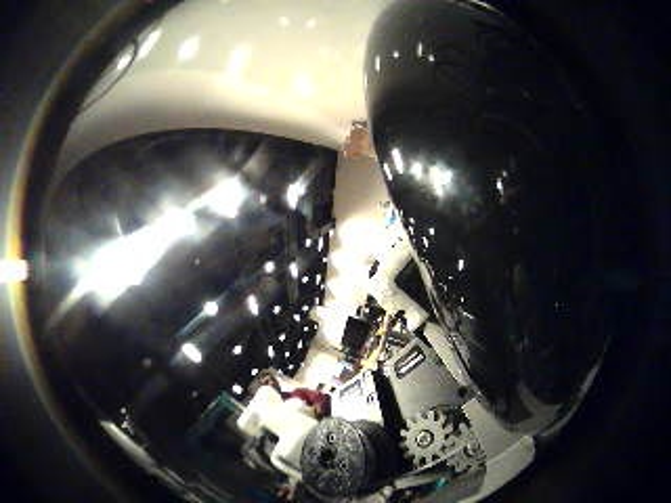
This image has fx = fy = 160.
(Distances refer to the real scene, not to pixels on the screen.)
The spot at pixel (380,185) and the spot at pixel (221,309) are 18.4ft apart.
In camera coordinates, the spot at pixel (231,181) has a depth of 8.7ft.
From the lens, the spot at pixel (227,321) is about 10.6ft away.
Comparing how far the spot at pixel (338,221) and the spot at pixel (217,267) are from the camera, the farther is the spot at pixel (338,221).
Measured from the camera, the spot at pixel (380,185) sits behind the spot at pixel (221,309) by 5.7ft.
